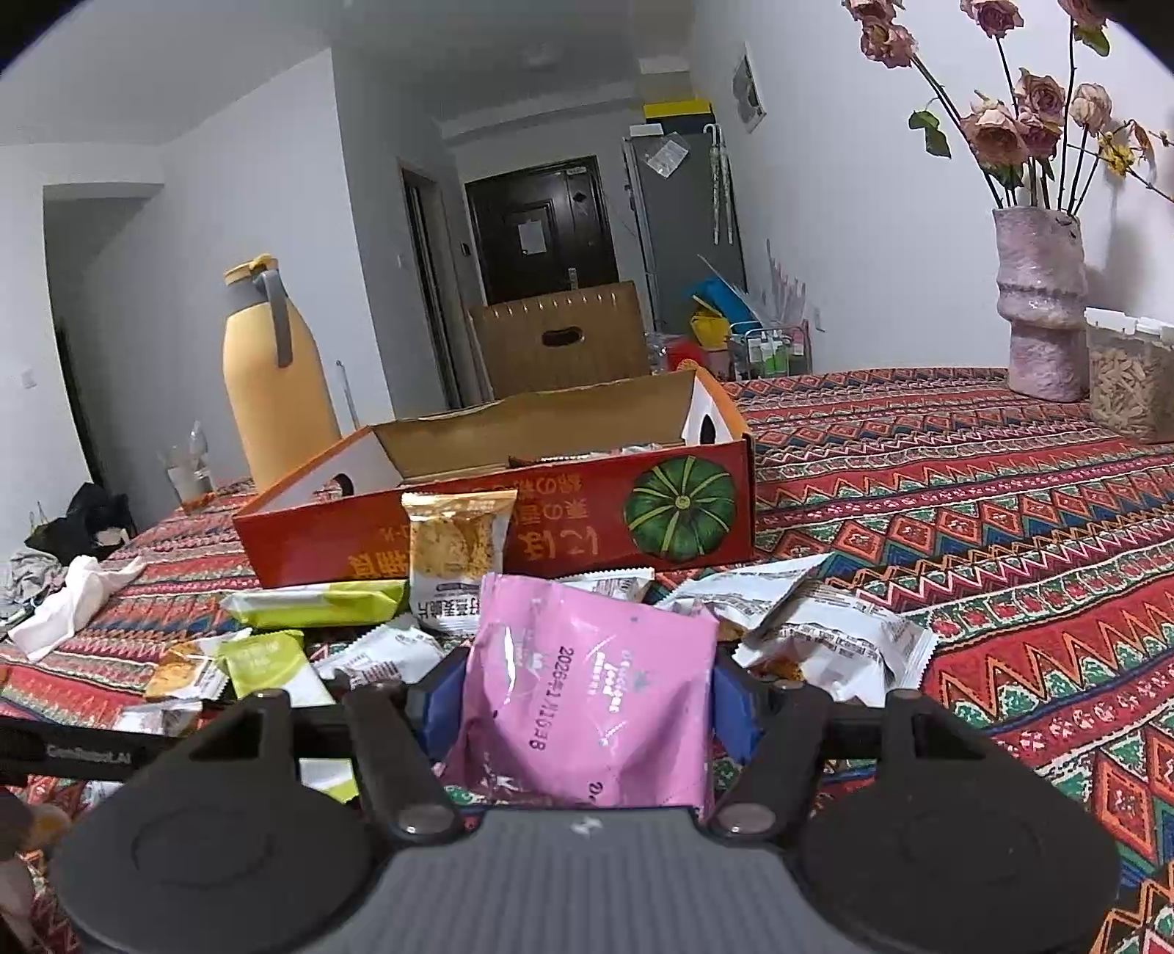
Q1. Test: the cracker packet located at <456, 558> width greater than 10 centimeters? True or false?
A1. False

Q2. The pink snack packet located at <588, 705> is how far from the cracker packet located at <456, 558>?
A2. 16.6 centimeters

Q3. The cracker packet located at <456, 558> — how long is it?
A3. 6.9 centimeters

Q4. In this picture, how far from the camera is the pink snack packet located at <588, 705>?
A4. 11.8 centimeters

